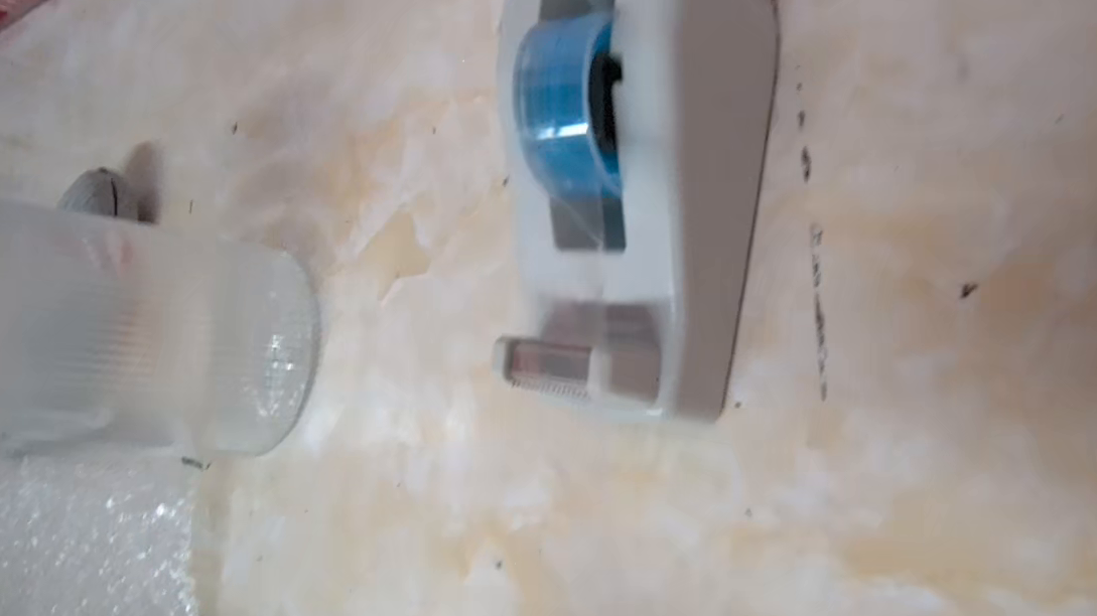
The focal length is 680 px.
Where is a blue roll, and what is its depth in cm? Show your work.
Location: (564, 67)
Opposite edges: (515, 110), (611, 106)
Apparent size = √((611 - 515)² + (110 - 106)²) = 96 px
Actual size ≈ 2.2 cm
Depth = focal length · actual size / apparent size = 680 · 2.2 / 96 = 15.6 cm
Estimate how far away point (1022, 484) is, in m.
0.146
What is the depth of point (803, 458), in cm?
17.1
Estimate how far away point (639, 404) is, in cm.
16.2
